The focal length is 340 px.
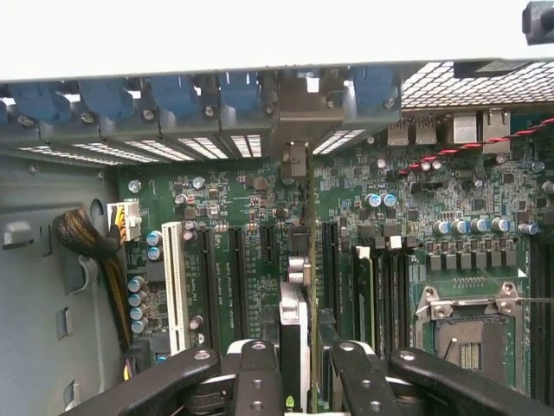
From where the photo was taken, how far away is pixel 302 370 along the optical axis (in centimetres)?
12.7

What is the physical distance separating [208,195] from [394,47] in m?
0.168

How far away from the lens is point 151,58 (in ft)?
0.240

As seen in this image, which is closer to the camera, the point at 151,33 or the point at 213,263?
the point at 151,33

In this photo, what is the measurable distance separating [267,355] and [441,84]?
0.133 meters

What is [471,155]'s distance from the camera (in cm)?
22.8

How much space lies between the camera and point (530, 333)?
238mm

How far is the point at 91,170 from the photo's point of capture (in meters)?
0.202

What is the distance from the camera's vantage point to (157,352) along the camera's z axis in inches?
8.85

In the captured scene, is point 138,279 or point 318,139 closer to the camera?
point 318,139

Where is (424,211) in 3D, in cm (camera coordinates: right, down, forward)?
(10.0, 0.0, 22.9)

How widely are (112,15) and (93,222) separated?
0.522 feet

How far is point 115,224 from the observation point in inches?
7.36

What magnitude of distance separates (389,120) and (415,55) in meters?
0.044

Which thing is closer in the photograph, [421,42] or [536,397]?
[421,42]

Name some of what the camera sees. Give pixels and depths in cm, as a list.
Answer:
- thin gpu (293, 325): 12.8 cm
- green board (216, 195): 22.5 cm

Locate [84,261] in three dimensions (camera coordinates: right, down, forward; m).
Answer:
(-0.101, 0.026, 0.178)

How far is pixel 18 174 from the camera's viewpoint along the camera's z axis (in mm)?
142
